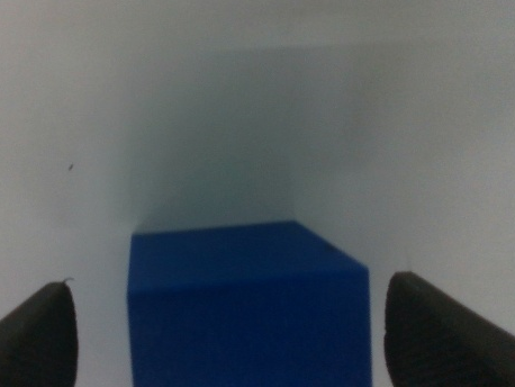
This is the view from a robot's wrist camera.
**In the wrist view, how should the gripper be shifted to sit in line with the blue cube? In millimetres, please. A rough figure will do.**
To face the blue cube head-on, the hand should translate 4 millimeters right and 8 millimeters up.

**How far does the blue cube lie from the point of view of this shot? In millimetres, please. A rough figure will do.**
The distance between the lens and the blue cube is 113 millimeters.

